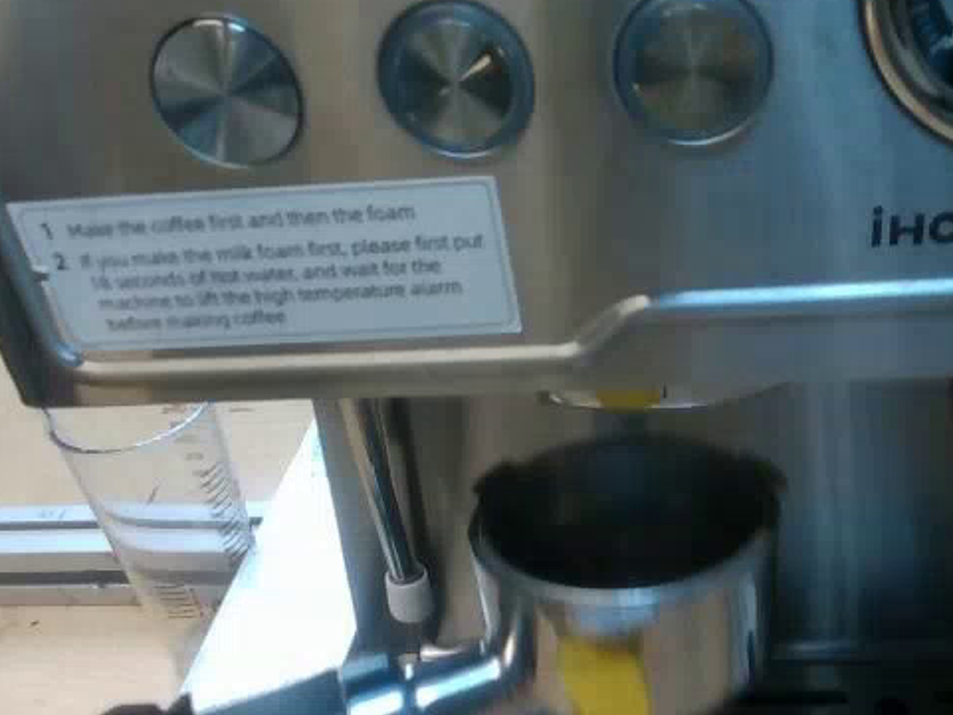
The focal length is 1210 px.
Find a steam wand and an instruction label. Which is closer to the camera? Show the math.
Steam wand: at (383, 502), depth ≈ 34.2 cm
Instruction label: at (270, 260), depth ≈ 17.9 cm
Comparison: 17.9 < 34.2
Closer: instruction label
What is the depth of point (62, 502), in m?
0.55
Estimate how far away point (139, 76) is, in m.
0.16
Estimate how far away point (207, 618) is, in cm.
43.5
